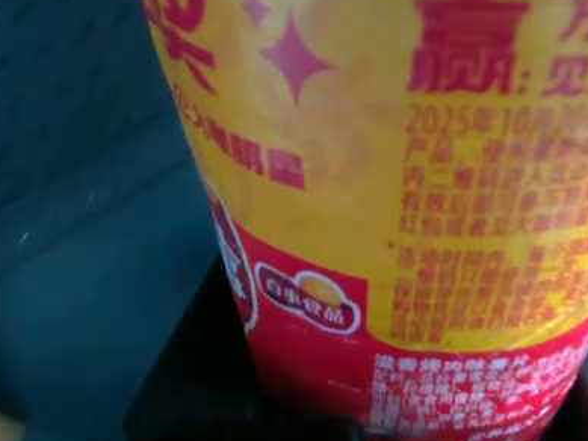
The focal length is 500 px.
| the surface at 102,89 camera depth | 33.5 centimeters |
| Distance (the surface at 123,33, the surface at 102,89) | 4.0 centimeters |
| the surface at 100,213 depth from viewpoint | 36.7 centimeters |
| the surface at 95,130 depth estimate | 34.9 centimeters |
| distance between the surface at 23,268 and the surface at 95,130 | 10.3 centimeters |
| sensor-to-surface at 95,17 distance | 30.5 centimeters |
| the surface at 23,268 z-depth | 34.6 centimeters |
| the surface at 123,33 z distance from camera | 32.0 centimeters |
